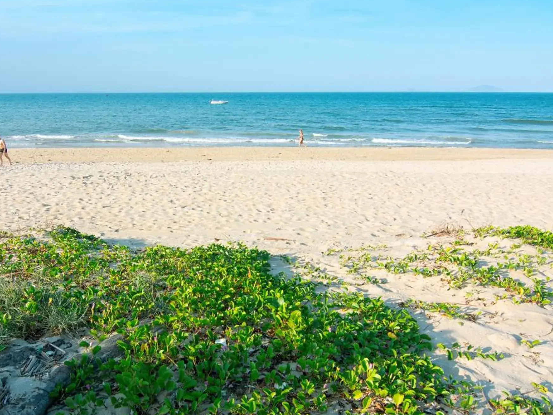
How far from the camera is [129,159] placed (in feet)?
83.8

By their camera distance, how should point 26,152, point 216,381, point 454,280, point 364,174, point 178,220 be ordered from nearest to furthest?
point 216,381 → point 454,280 → point 178,220 → point 364,174 → point 26,152

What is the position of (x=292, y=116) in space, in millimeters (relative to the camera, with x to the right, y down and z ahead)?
(1779, -11079, 59726)

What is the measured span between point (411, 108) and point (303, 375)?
77611 millimetres

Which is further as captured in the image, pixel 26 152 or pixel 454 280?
pixel 26 152

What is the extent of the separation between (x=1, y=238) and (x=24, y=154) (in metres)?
21.6

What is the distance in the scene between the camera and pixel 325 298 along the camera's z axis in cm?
545

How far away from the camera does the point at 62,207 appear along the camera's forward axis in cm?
1080

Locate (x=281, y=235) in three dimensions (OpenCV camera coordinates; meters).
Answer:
(0.07, 0.55, 9.18)

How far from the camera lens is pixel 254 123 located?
168ft

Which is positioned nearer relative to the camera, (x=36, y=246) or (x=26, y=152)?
(x=36, y=246)

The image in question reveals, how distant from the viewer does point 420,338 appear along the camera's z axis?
4.57 metres

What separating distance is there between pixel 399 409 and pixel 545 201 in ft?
36.0

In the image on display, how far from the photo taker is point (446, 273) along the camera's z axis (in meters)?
6.67

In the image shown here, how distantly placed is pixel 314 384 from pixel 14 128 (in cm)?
4646

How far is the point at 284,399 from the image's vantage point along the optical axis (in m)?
3.41

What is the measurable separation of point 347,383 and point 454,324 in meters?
2.04

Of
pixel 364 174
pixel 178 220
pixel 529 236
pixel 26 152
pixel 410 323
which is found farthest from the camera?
pixel 26 152

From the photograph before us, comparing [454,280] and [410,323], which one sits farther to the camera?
[454,280]

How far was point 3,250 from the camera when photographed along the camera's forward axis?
6.58m

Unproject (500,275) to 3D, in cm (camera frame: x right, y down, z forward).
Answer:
(293, 92, 655)

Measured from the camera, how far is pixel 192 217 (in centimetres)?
1038

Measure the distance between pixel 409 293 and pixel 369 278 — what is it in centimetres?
63
